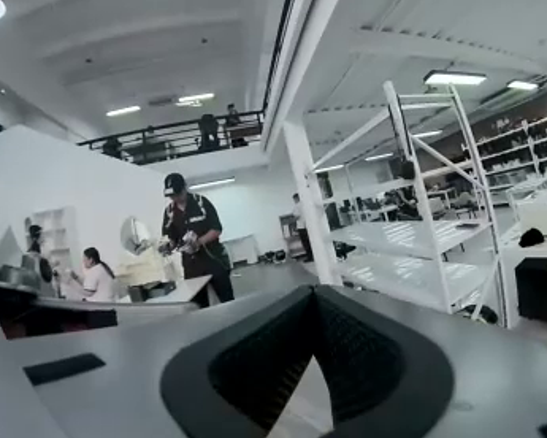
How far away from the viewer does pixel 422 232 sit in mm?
1599

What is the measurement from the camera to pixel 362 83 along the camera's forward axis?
2798mm

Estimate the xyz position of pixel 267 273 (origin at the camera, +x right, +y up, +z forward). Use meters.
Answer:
(-0.135, -1.092, 4.883)

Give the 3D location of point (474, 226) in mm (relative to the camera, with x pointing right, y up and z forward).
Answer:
(1246, -101, 1199)

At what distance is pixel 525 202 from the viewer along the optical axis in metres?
1.144

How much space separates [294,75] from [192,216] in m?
1.751

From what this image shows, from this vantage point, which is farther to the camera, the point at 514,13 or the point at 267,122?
the point at 267,122

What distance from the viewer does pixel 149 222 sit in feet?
12.389

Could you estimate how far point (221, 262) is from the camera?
2300 mm

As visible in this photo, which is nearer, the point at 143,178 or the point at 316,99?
the point at 316,99

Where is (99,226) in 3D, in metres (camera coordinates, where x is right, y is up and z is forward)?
(-2.745, -0.207, 3.512)

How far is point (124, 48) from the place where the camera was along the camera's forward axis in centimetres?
461.6

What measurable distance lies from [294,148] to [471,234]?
2.390m

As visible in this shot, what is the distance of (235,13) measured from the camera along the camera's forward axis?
4.273 meters

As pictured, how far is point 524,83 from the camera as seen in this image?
2.318 metres

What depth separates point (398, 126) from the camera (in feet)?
3.624

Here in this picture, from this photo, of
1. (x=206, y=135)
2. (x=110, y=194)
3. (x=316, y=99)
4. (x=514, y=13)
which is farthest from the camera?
(x=206, y=135)

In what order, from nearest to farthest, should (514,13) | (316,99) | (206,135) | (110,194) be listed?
(514,13) → (316,99) → (110,194) → (206,135)

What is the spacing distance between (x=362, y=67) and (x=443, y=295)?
2598 millimetres

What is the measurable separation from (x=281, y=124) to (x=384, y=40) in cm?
186.7

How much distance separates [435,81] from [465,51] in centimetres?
62.6

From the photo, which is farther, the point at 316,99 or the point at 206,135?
the point at 206,135

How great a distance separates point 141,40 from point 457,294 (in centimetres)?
718.3
